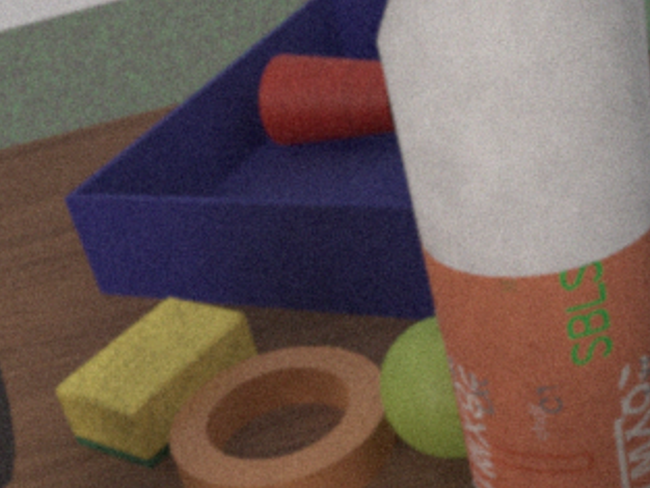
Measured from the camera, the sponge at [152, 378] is 62.0 centimetres away.
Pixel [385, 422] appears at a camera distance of 57.6 centimetres.
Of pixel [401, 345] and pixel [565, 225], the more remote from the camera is pixel [401, 345].
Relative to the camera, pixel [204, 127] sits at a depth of 89.3 centimetres.
